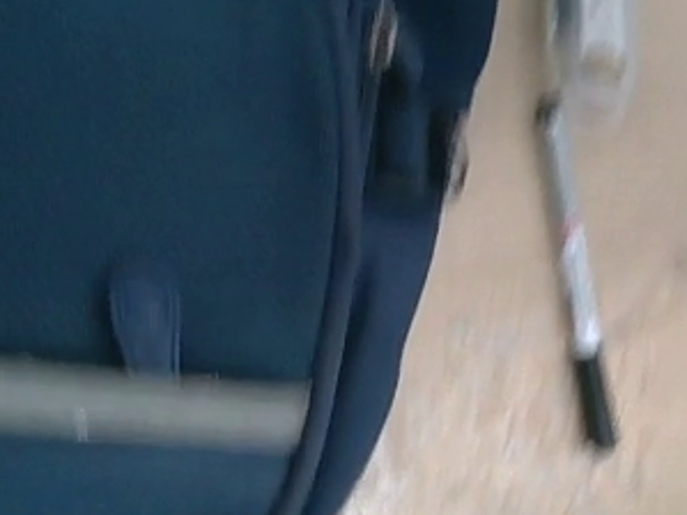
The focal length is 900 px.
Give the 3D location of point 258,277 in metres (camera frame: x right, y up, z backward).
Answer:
(-0.018, -0.004, -0.193)

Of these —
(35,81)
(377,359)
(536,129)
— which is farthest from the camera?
(536,129)

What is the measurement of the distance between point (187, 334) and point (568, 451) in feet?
0.720

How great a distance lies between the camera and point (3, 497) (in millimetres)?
161

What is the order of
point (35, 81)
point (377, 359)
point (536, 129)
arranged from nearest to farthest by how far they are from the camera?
point (35, 81), point (377, 359), point (536, 129)

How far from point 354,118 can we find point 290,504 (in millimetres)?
95

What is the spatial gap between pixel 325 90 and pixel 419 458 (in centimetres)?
15.1

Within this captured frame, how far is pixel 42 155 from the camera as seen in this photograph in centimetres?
16.7

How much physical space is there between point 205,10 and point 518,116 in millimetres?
191

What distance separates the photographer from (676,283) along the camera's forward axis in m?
0.400

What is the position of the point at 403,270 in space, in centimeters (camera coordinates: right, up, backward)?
(1.8, -0.4, -26.3)

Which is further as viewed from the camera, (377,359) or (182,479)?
(377,359)

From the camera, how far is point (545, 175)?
35.9 centimetres

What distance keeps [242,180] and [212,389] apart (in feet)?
0.146

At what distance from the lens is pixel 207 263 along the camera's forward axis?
18.5cm

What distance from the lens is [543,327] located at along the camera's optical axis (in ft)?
1.153

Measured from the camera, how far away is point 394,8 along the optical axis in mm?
252

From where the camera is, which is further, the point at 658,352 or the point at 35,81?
the point at 658,352

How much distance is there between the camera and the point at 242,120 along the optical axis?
19.3cm

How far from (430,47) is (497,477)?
160 millimetres

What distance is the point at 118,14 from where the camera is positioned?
177mm

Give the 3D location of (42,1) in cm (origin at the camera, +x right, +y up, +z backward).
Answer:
(-5.5, 4.7, -17.0)
